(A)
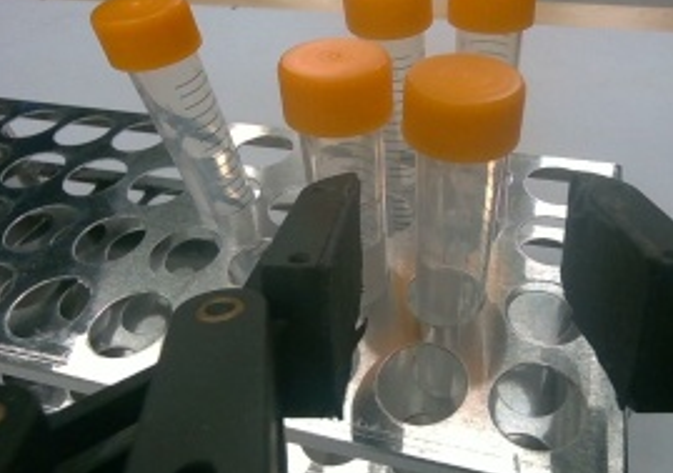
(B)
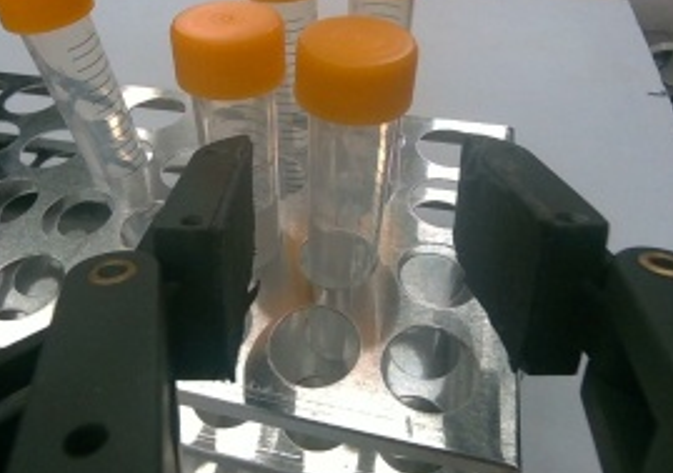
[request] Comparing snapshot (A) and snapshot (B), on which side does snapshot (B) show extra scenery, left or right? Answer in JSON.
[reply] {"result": "right"}
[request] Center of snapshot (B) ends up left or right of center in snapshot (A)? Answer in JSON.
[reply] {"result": "right"}
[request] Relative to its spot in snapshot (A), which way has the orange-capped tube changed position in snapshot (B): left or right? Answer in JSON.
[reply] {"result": "left"}
